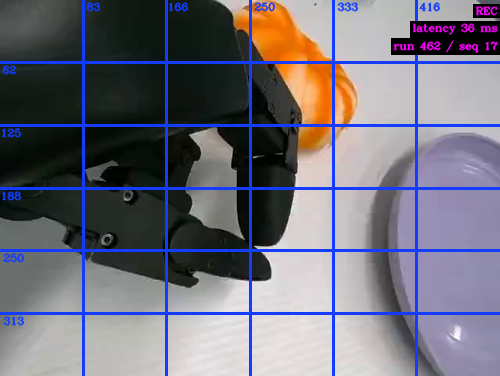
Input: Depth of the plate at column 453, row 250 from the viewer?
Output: Around 23.3 centimeters.
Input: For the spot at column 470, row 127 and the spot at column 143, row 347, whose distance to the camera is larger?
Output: The spot at column 470, row 127 lies farther out.
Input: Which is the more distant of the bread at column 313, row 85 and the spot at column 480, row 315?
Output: I'd go with the spot at column 480, row 315.
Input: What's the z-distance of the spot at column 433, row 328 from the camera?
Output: Its depth is about 20.7 centimeters.
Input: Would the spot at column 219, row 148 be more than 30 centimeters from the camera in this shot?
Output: No
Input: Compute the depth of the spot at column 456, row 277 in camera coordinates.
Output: It's roughly 22.7 centimeters from the lens.
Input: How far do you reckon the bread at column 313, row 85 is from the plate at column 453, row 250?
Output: Approximately 17.1 centimeters.
